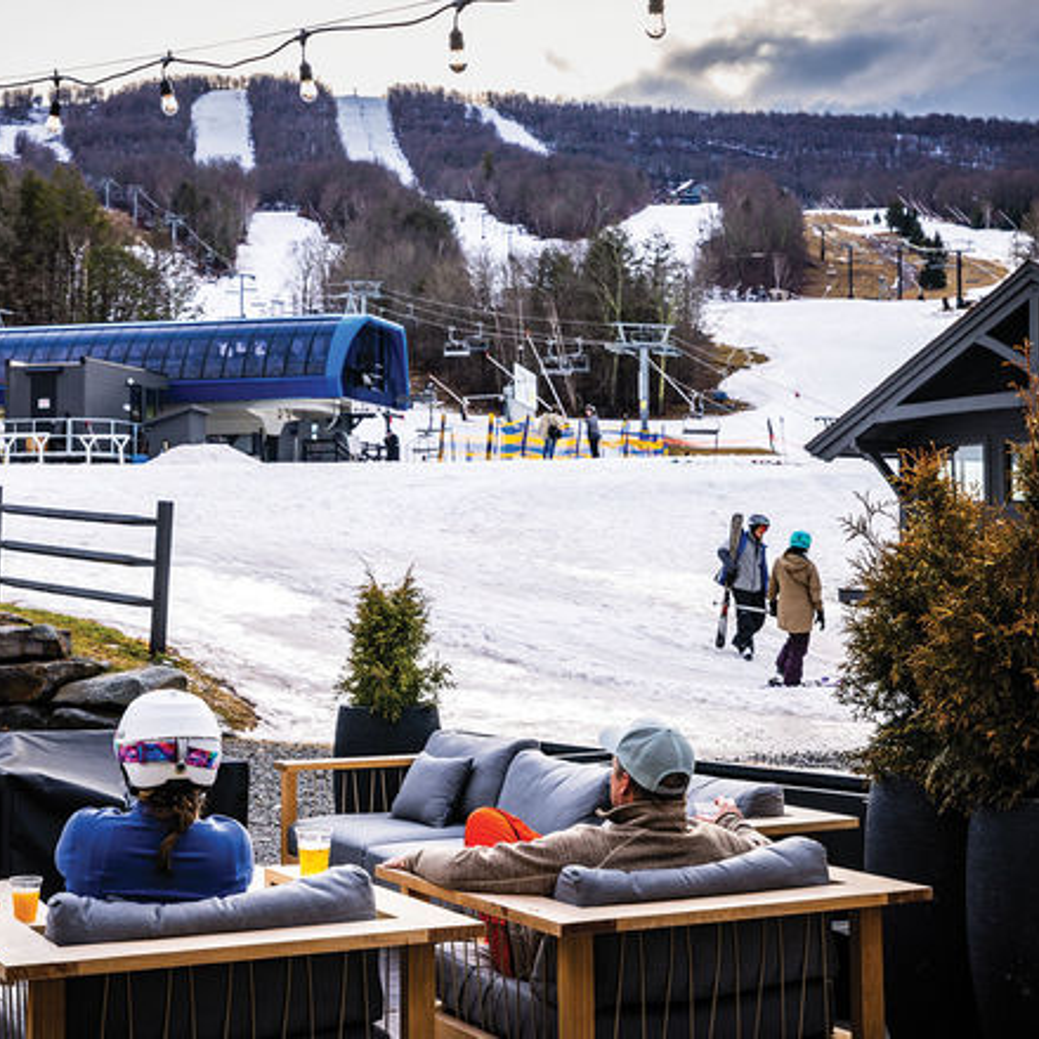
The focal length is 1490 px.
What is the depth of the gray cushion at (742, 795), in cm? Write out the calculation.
Edges: (687, 794), (785, 803)
Actual span ≈ 35.8 cm
Span in the image = √((785 - 687)² + (803 - 794)²) = 98 px
Distance = focal length × actual span / span in the image = 1490 × 35.8 / 98 = 544.3 cm
